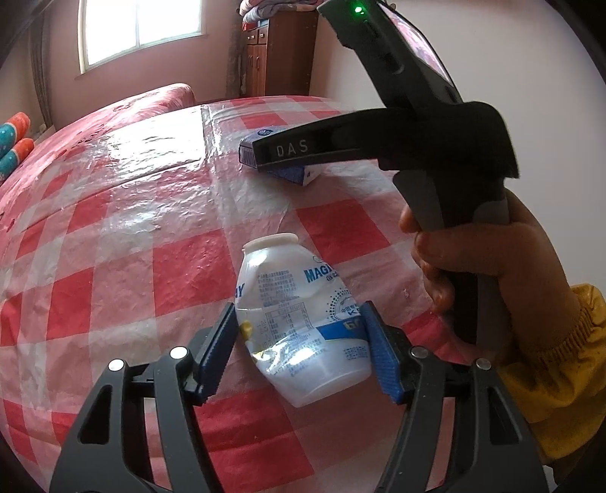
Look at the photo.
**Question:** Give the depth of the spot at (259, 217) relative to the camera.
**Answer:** The range from the camera to the spot at (259, 217) is 17.5 cm.

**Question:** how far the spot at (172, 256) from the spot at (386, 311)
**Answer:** The real-world distance between the spot at (172, 256) and the spot at (386, 311) is approximately 14.8 cm.

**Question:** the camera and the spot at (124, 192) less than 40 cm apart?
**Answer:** Yes.

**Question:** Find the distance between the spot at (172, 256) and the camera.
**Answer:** From the viewpoint of this photo, the spot at (172, 256) is 14.6 cm away.

